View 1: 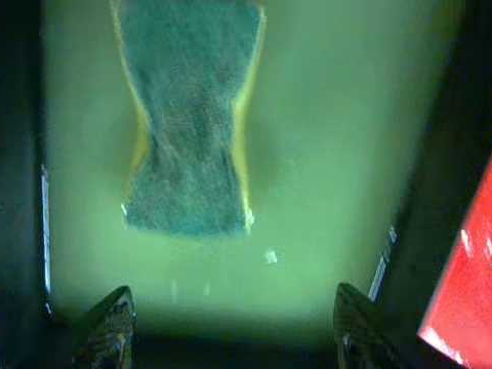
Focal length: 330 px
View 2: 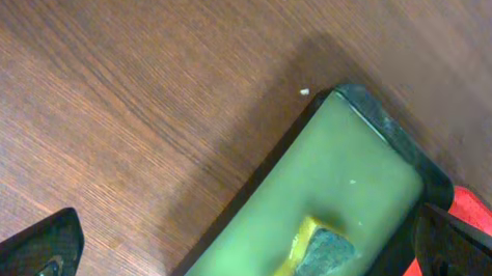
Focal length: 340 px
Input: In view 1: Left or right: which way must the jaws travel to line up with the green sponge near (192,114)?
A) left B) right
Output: A
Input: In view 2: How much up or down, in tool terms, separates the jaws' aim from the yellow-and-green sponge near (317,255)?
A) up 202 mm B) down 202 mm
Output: B
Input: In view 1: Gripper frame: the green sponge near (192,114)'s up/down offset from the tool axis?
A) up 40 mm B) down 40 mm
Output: A
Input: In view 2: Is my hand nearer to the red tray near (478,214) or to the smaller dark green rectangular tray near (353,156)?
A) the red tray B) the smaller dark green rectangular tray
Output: B
